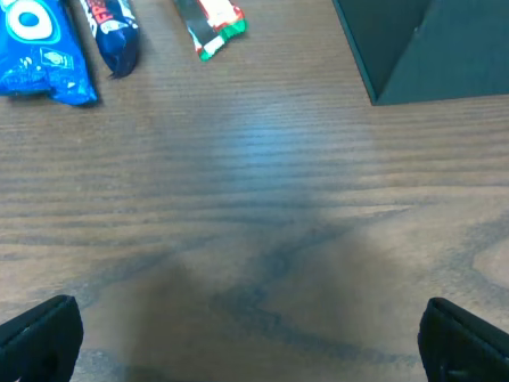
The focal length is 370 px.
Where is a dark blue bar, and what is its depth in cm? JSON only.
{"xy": [109, 26], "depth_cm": 21.0}
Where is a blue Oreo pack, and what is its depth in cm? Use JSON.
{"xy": [30, 37], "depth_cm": 19.8}
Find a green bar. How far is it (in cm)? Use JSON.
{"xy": [212, 15], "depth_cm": 23.1}
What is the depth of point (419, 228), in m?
0.194
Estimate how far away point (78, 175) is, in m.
0.198
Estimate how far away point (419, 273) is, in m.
0.183
